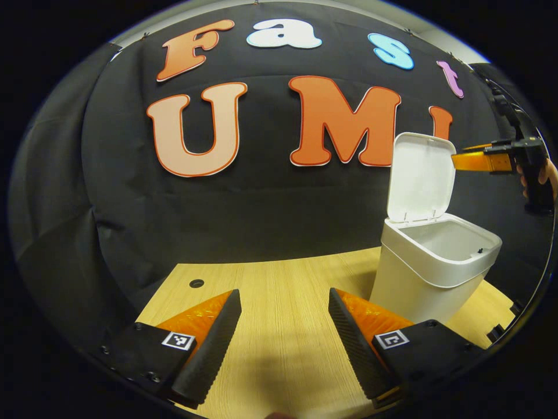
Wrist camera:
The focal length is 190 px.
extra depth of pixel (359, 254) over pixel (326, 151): 15 cm
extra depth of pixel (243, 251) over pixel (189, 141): 16 cm
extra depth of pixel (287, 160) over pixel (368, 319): 42 cm
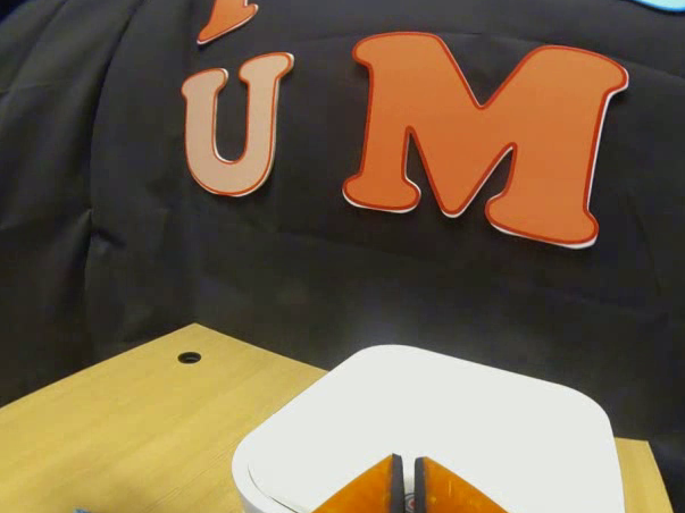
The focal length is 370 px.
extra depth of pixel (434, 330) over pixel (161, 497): 20 cm
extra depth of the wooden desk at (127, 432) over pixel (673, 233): 16 cm
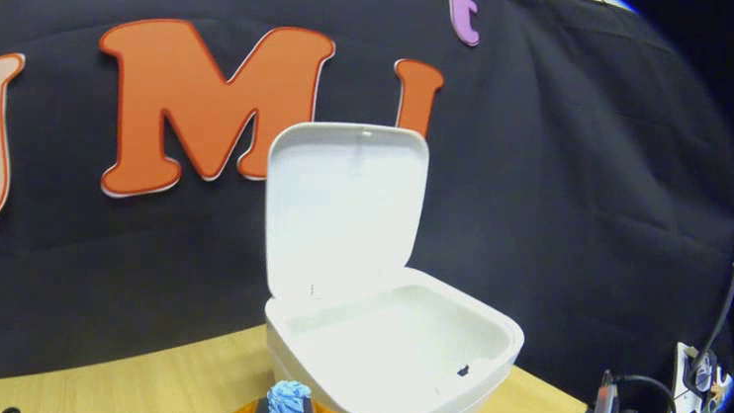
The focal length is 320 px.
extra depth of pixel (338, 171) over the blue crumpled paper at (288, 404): 21 cm
